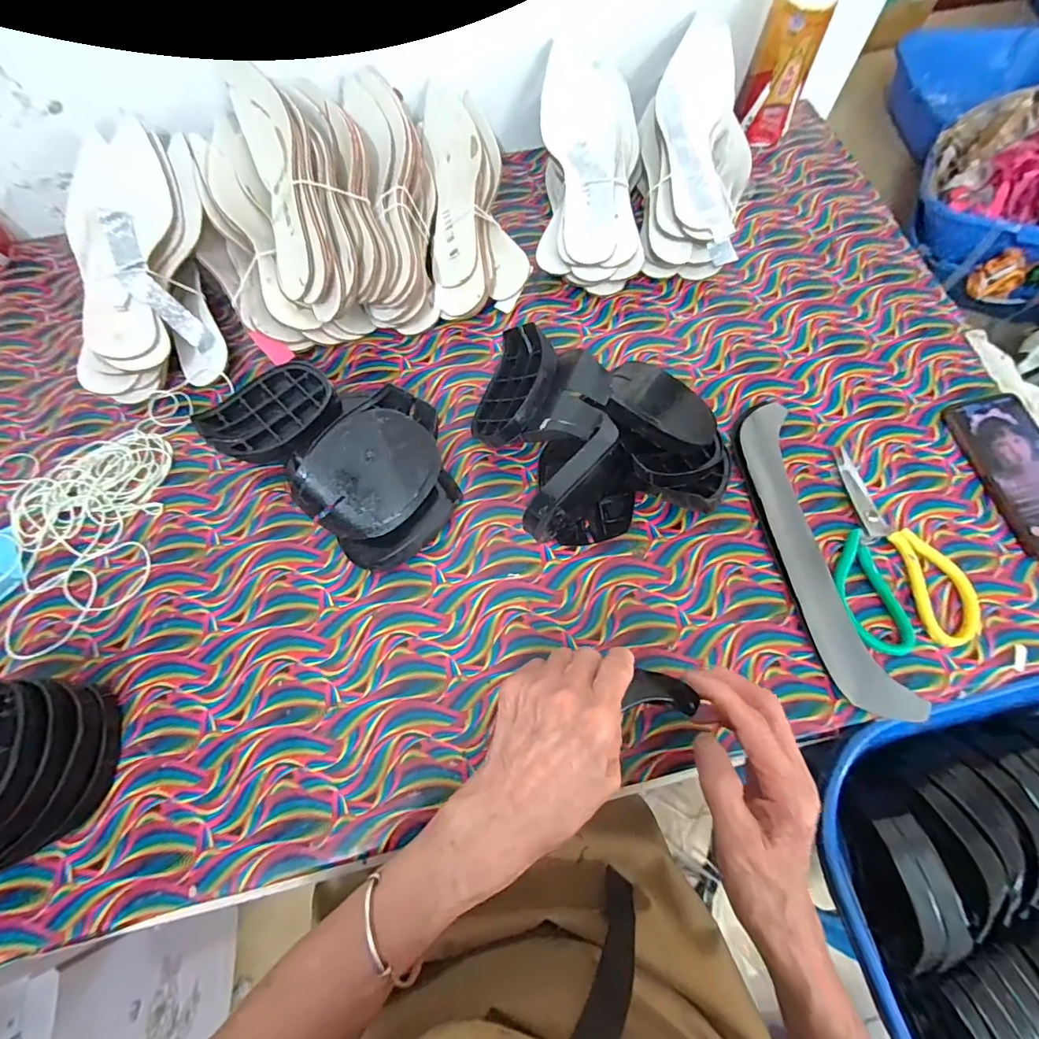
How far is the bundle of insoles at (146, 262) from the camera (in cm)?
50.7
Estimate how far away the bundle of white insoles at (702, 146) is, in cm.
55.8
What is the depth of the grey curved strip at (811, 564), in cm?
42.8
